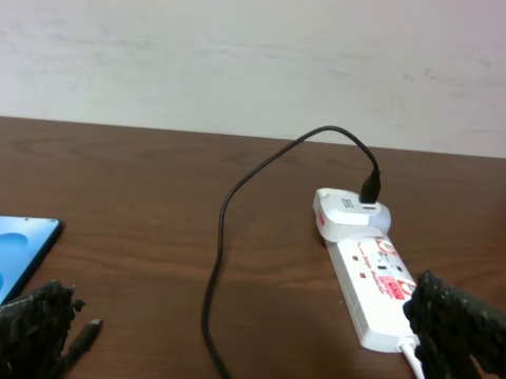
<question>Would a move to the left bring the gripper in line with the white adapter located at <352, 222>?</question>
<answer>nope</answer>
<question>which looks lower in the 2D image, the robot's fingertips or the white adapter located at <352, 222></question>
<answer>the robot's fingertips</answer>
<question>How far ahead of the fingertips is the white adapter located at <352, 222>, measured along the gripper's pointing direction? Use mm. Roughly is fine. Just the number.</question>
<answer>227</answer>
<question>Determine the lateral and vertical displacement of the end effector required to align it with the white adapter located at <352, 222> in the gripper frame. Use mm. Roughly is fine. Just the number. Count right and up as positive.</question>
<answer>[118, -103]</answer>
